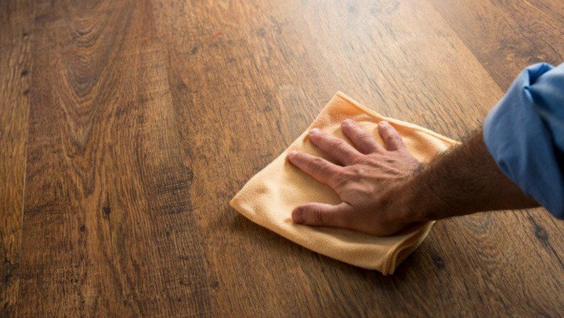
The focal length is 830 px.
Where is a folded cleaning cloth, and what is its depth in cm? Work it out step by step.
Pixel: (304, 189)
Edge pixels: (243, 214), (456, 142)
Span in pixels = sqrt((456 - 243)^2 + (214 - 142)^2) = 225 px
Actual span: about 30.0 cm
Depth = focal length * actual span / span in pixels = 830 * 30.0 / 225 = 110.7 cm
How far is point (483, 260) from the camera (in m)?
1.039
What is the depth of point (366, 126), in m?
1.177
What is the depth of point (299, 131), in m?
1.212
